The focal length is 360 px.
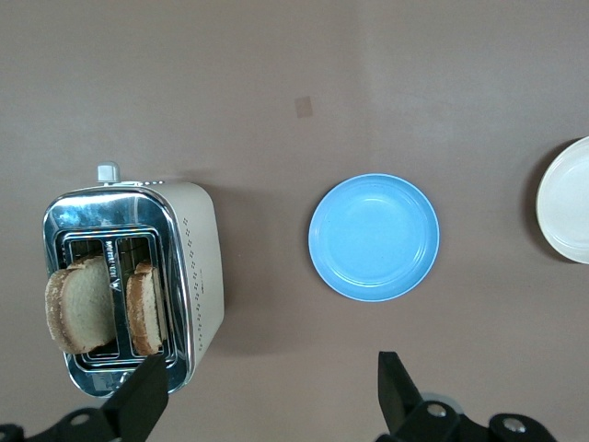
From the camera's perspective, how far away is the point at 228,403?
0.614 metres

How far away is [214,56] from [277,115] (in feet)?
0.416

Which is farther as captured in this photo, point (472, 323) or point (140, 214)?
point (472, 323)

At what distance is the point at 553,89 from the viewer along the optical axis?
0.530 m

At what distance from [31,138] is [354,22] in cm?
52.7

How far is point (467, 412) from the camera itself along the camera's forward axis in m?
0.609

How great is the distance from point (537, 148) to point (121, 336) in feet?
2.082

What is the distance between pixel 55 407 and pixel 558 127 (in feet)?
3.111

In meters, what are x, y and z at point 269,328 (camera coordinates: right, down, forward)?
(-0.047, 0.172, 0.592)

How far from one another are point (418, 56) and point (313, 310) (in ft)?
1.392

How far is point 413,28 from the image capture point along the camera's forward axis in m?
0.521

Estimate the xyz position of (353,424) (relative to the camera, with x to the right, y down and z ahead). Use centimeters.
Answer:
(9.8, 34.6, 61.6)

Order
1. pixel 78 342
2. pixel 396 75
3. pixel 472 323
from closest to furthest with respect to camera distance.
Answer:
pixel 78 342 < pixel 396 75 < pixel 472 323

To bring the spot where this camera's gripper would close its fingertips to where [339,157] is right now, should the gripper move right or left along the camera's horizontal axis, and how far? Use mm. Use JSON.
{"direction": "right", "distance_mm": 74}

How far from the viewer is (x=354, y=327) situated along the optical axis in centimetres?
58.9

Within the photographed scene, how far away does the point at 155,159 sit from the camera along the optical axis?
0.554 metres

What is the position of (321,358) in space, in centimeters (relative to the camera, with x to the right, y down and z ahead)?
(4.1, 22.5, 59.9)

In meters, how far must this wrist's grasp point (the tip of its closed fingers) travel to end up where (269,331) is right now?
0.446

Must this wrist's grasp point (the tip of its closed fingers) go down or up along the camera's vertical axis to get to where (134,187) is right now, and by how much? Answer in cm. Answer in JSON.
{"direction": "up", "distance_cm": 10.3}

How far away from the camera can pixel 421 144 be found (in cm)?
54.5

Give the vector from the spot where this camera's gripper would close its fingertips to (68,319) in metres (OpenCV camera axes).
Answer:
(-0.224, 0.034, 0.197)

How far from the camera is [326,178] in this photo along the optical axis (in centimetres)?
55.4

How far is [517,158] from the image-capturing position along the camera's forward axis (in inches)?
21.46

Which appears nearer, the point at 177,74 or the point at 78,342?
the point at 78,342

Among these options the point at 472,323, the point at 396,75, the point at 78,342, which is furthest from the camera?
the point at 472,323

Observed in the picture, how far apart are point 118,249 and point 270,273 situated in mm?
247
